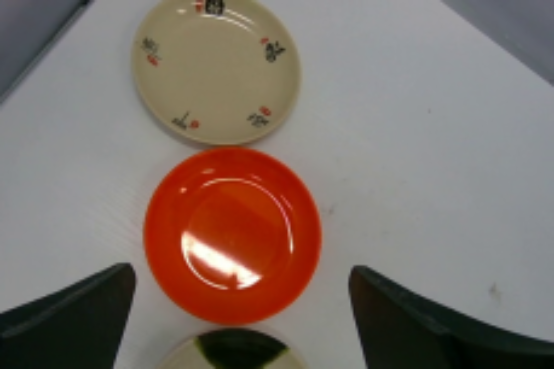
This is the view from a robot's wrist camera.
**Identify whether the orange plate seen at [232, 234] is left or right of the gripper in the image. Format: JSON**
{"estimate": "left"}

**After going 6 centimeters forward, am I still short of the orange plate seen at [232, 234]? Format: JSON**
{"estimate": true}

